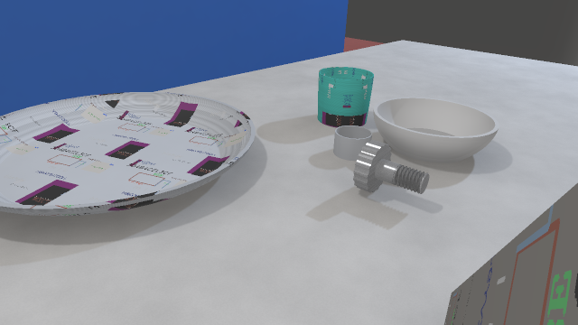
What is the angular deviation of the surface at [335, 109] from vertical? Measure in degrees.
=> Around 3°.
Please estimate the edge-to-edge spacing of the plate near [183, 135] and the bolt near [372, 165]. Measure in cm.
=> Around 8.3 cm.
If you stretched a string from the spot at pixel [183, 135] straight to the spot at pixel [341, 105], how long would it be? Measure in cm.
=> Around 16.1 cm.
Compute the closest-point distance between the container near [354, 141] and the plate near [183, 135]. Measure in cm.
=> Around 7.1 cm.
